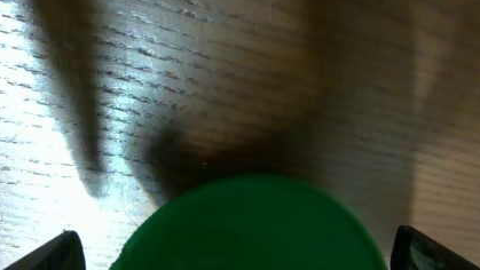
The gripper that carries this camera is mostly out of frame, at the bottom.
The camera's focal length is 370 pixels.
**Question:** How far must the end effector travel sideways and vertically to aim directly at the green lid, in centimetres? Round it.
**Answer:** 0 centimeters right and 1 centimeter up

